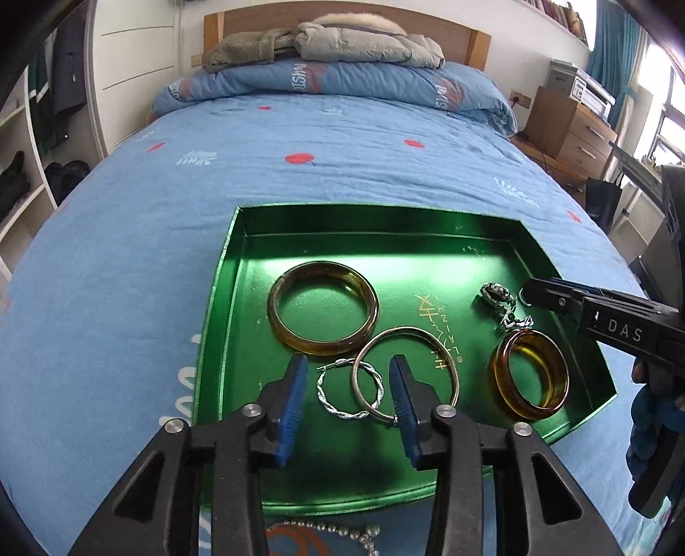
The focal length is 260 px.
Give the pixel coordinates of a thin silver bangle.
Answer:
(428, 338)

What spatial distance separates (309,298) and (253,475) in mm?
145

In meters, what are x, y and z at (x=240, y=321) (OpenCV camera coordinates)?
(-0.075, 0.021, 0.174)

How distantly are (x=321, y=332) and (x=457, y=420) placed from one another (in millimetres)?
117

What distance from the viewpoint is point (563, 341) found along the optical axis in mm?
188

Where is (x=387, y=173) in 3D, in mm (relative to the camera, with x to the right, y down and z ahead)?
(55, -166, 343)

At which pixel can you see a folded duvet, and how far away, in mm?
(326, 81), 729 mm

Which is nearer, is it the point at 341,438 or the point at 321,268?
the point at 341,438

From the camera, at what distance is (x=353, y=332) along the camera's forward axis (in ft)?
0.550

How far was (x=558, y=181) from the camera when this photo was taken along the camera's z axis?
111.1cm

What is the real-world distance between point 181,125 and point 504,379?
0.847 meters

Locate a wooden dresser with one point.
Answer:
(565, 128)

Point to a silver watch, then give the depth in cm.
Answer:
[499,302], 19.6 cm

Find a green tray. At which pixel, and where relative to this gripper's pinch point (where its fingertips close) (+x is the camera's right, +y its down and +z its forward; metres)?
[223, 291], offset (-0.084, -0.035, 0.033)

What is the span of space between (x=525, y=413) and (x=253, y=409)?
16.9 cm

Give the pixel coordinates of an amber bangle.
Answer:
[323, 309]

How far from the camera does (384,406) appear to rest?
0.480 ft

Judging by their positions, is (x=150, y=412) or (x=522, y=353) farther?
(x=522, y=353)

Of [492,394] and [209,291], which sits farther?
[209,291]

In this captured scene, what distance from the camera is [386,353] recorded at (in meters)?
0.170

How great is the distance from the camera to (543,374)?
0.167 m

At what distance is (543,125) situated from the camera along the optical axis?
105.5 centimetres

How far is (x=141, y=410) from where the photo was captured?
121mm
